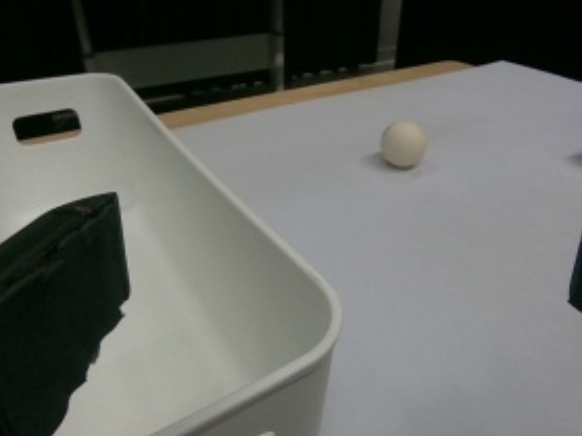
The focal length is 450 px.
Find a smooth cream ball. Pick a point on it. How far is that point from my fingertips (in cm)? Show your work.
Where the fingertips would meet: at (345, 226), depth ≈ 11.4 cm
Smooth cream ball: at (403, 138), depth ≈ 38.7 cm
Forward = object depth - fingertip depth = 38.7 - 11.4 = 27.3 cm
Right of the fingertips ≈ 7.3 cm
Down from the fingertips ≈ -5.7 cm
Total distance = √(forward² + right² + down²) = √(27.3² + 7.3² + (-5.7)²) = 28.8 cm
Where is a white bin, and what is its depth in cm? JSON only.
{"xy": [209, 370], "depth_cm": 21.9}
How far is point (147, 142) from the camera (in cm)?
25.8
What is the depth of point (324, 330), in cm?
13.2
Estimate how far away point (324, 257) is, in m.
0.298
